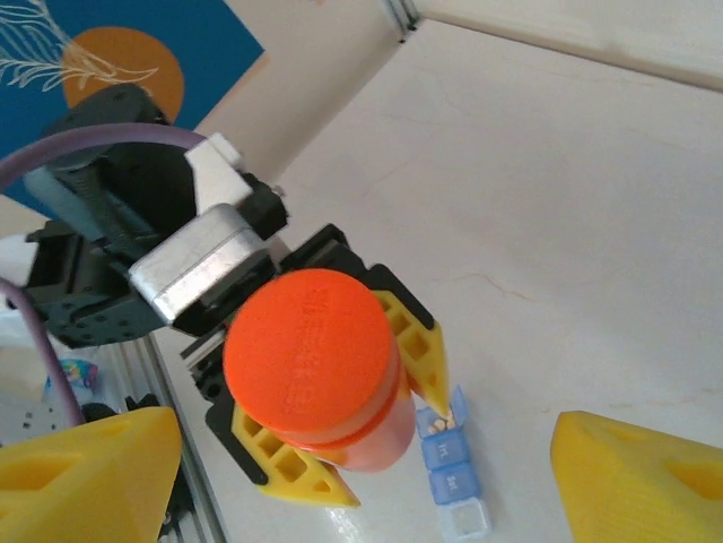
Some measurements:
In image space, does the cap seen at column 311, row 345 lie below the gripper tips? no
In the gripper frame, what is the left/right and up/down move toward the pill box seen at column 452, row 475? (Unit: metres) 0.080m to the right / 0.270m down
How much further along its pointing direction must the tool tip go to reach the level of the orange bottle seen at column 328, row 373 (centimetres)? about 2.8cm
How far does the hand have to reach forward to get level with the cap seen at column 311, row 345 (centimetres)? about 3.5cm
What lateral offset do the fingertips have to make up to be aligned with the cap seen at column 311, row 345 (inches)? 0.6in to the left
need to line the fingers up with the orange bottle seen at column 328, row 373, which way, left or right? left
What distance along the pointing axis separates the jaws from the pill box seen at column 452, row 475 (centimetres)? about 20.4cm
